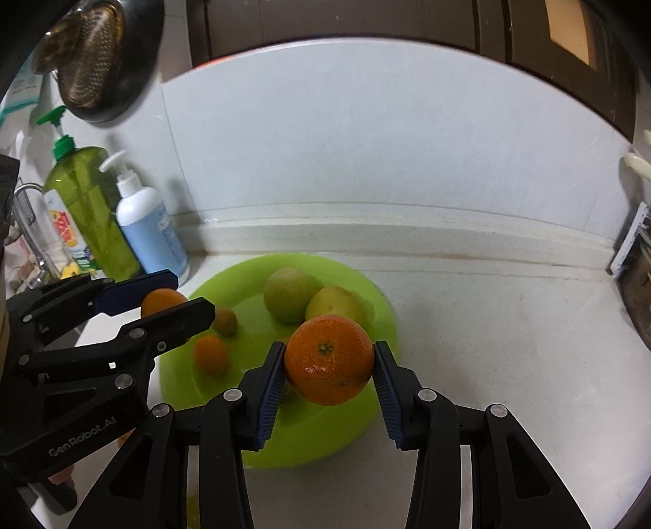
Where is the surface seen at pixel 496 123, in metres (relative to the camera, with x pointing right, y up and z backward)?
(0.177, 0.165, -0.183)

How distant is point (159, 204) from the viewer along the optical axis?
22.8 centimetres

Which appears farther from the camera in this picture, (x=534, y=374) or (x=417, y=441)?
(x=534, y=374)

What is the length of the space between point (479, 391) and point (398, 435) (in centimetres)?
16.1

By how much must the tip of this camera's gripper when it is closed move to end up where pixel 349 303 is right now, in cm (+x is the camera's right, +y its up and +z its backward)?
(1.4, 1.8, -6.1)

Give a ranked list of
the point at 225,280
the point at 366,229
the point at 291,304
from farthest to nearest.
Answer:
the point at 366,229 > the point at 225,280 > the point at 291,304

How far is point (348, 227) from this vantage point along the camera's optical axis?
289 millimetres

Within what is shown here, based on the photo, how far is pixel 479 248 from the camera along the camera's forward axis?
282 millimetres

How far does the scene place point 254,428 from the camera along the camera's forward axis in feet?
0.221

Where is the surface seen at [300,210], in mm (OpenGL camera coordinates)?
(-34, 83, -294)

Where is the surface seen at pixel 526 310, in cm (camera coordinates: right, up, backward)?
(23.3, -3.6, -22.7)

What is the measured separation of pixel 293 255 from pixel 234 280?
2.86 inches

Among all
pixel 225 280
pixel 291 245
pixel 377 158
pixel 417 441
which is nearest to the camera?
pixel 417 441

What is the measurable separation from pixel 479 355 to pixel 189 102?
40.2 cm

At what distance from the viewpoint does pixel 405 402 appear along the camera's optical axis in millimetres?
74

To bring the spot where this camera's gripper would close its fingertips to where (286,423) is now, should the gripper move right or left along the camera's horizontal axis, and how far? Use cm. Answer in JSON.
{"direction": "left", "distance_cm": 3.3}

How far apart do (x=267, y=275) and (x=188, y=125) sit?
205 mm

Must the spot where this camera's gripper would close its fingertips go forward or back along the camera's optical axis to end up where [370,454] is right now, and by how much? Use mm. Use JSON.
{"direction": "forward", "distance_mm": 21}

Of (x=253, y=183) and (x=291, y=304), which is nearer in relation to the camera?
(x=291, y=304)

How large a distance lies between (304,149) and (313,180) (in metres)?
0.038

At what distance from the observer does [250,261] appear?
0.923 ft

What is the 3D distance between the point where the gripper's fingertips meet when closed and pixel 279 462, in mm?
95

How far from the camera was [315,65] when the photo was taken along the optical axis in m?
0.173

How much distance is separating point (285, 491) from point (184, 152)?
0.360m

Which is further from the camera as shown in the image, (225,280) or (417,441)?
(225,280)

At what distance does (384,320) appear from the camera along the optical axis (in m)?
0.214

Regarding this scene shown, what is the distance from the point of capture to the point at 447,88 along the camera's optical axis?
0.171 m
